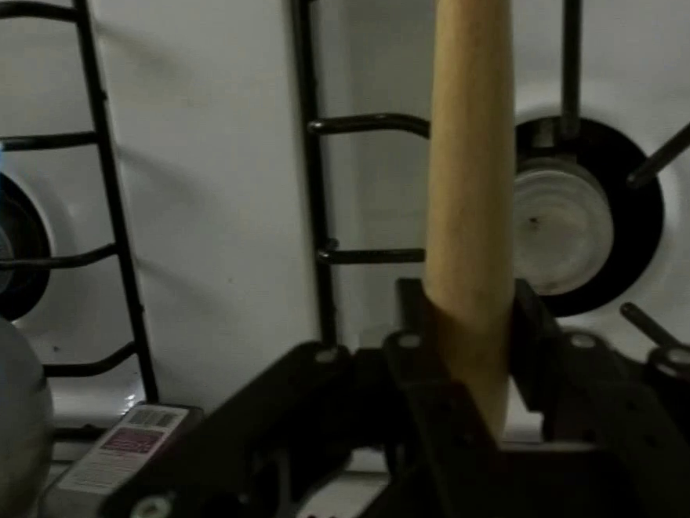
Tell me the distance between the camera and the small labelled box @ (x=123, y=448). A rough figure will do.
It's roughly 11in from the lens.
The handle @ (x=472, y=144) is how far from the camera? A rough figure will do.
6in or so.
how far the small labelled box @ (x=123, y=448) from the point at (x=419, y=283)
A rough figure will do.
It's about 8in.
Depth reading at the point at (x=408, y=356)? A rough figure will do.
It's about 5in away.
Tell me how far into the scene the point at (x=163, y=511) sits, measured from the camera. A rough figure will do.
Estimated at 3in.
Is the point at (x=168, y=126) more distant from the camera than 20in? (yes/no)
No
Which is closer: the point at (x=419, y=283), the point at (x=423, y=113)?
The point at (x=419, y=283) is nearer the lens.
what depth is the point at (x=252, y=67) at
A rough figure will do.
Estimated at 11in.
